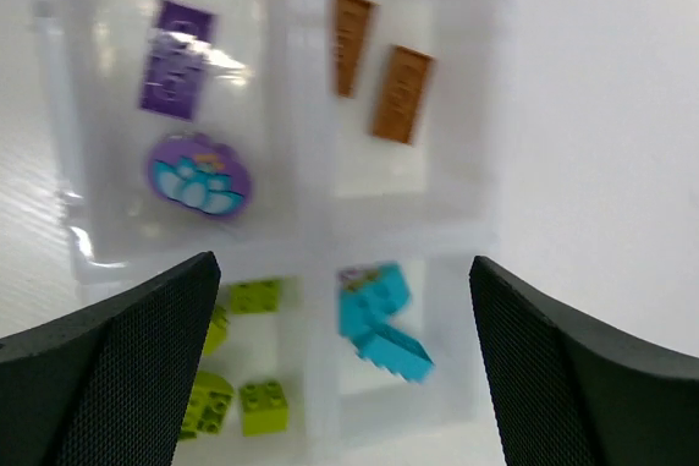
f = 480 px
- Let's figure out how wide the lime green lego at (263, 403) is. Reply in plain English.
- 3.2 cm
